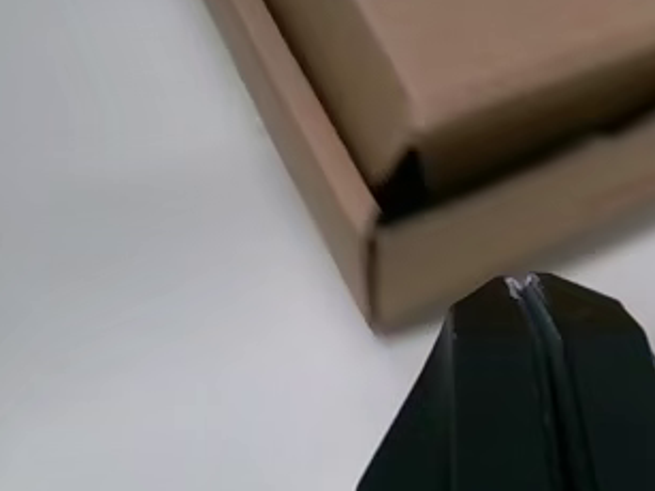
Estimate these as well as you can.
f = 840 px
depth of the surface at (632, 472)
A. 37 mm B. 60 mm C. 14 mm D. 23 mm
B
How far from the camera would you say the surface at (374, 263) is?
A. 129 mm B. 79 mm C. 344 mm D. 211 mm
A
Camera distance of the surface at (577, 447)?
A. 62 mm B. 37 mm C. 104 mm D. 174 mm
A
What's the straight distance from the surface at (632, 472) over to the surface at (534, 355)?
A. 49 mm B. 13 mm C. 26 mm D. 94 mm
B
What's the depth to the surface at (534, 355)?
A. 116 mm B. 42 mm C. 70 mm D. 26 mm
C
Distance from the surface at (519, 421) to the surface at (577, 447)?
5 mm.
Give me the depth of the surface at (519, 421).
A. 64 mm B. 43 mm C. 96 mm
A
